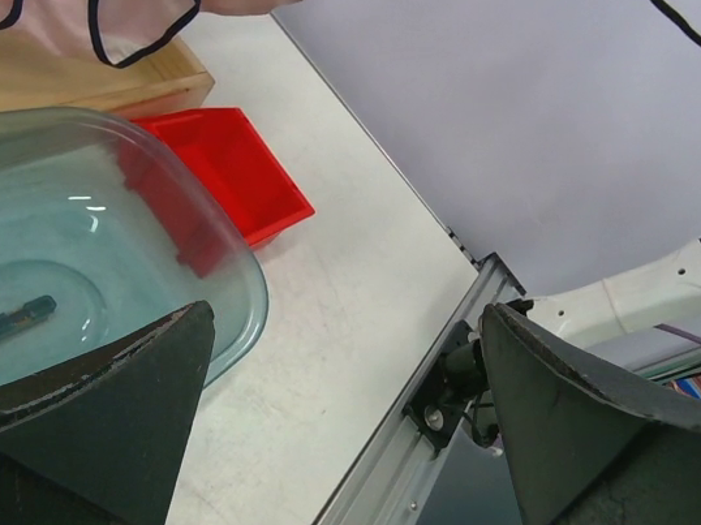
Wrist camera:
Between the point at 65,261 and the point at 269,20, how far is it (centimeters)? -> Roughly 55.6 centimeters
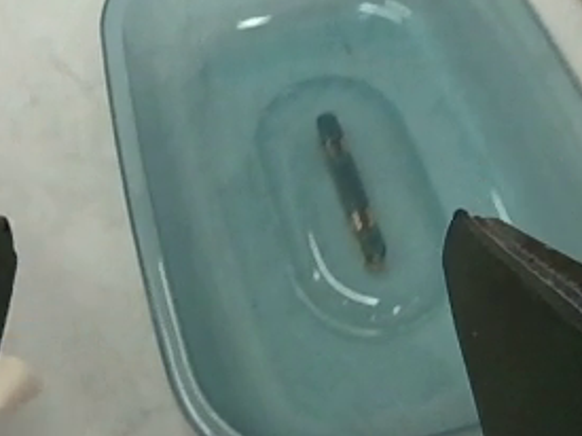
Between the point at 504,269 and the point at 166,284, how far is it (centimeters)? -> Roughly 31.5 centimeters
